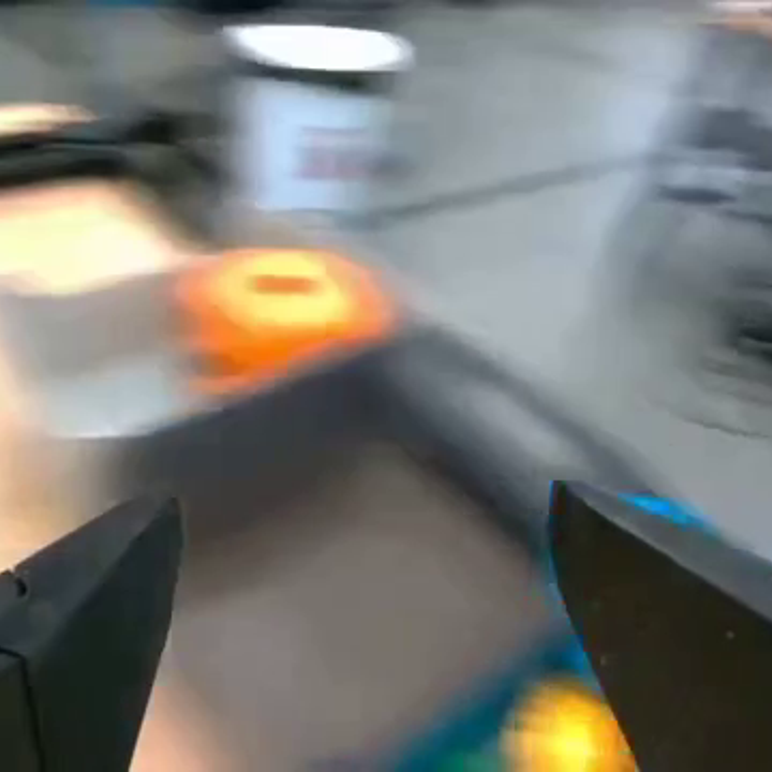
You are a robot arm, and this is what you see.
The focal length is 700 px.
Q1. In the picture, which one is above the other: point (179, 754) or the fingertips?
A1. the fingertips

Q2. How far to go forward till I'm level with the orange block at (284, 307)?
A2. 23.3 cm

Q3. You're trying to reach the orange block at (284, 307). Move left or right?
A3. left

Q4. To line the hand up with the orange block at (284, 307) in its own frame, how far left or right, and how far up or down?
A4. left: 1.6 cm; down: 2.6 cm

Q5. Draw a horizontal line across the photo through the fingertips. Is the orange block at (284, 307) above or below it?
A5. above

